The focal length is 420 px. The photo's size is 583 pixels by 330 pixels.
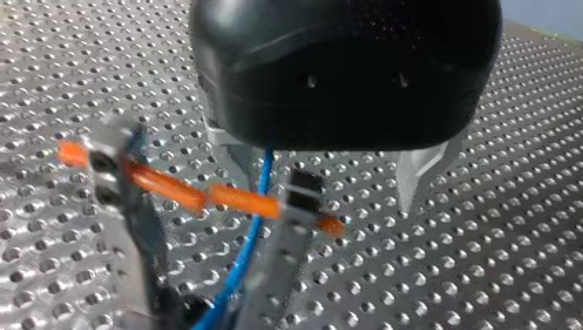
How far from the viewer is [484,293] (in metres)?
0.263

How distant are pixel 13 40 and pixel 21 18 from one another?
1.51 inches

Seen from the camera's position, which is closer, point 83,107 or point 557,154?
point 83,107

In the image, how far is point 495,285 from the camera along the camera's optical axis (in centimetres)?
27.0

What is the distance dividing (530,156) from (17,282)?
0.406 m

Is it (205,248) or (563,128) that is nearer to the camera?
(205,248)

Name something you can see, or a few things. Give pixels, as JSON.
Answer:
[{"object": "blue cable", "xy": [250, 241]}]

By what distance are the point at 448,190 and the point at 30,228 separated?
0.936ft

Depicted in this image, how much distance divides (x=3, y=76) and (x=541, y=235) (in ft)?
1.379

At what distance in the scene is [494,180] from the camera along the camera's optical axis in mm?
348

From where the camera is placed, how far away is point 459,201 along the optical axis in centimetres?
32.1

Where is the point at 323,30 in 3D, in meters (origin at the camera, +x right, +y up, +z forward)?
(0.005, 0.026, 0.077)

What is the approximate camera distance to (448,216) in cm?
30.7

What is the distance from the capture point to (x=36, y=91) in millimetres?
311

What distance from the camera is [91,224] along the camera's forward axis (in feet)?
0.791

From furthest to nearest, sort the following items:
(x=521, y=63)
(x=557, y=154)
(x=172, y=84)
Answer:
(x=521, y=63), (x=557, y=154), (x=172, y=84)

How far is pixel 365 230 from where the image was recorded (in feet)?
0.918

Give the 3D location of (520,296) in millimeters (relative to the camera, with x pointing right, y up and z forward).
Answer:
(145, -79, 271)
